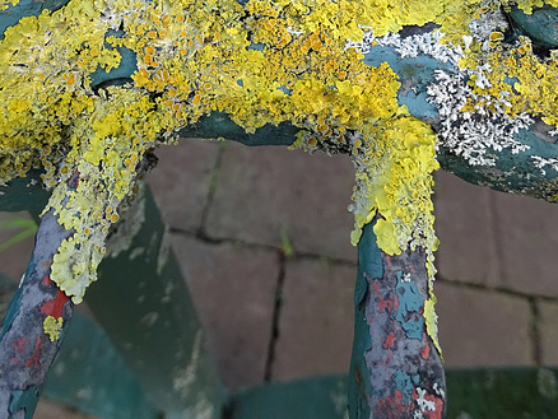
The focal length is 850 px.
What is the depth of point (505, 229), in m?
0.57
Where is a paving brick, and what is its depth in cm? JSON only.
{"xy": [232, 303], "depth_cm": 55.6}
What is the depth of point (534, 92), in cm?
21.6
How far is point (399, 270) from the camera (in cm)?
20.1
